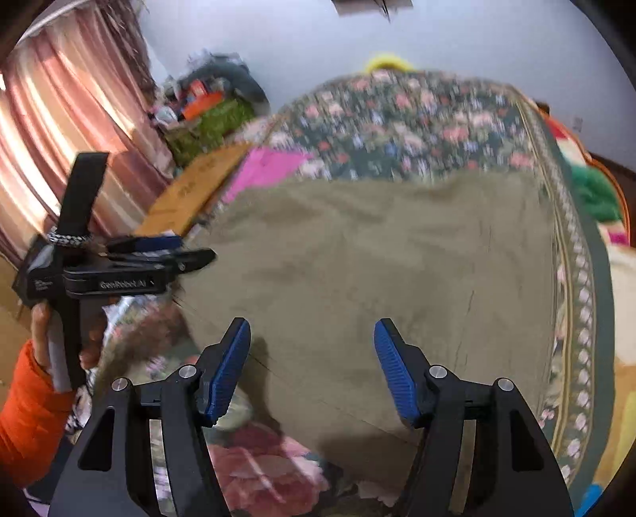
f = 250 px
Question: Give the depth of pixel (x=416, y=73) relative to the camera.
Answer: It's 19.9 inches away.

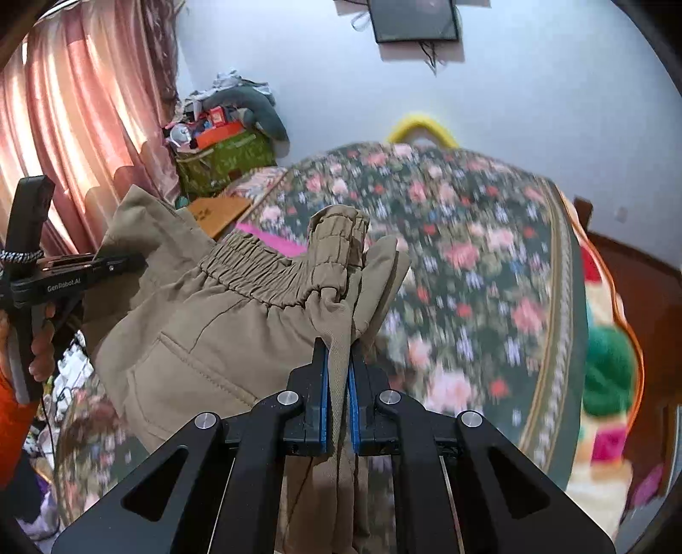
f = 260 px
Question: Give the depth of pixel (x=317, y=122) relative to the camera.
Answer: It's 54.6 inches away.

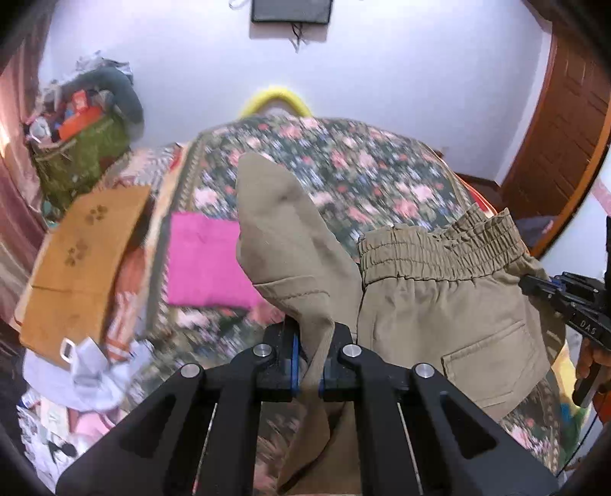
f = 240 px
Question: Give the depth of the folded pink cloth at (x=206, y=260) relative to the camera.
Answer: It's 14.4 inches away.

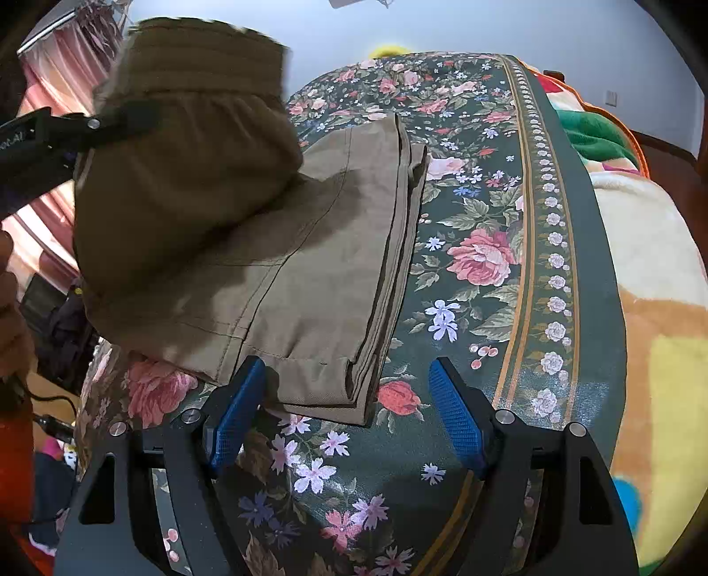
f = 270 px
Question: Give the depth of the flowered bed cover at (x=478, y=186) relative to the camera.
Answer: It's 8.7 inches away.

